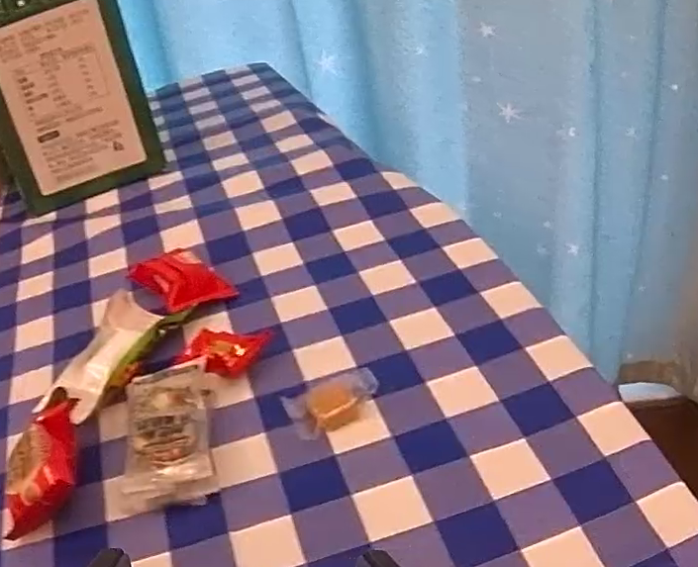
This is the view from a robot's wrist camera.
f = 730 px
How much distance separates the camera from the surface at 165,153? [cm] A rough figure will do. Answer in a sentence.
Looking through the camera, the surface at 165,153 is about 62 cm away.
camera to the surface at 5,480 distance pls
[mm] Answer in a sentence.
The camera sees the surface at 5,480 at a depth of 320 mm.
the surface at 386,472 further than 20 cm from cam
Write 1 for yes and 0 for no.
1
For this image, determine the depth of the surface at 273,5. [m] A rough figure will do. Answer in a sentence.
The distance from the camera to the surface at 273,5 is 0.85 m.
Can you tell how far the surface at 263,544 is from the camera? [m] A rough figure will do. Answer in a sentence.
From the lens, the surface at 263,544 is about 0.30 m away.
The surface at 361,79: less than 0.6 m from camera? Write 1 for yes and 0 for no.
0
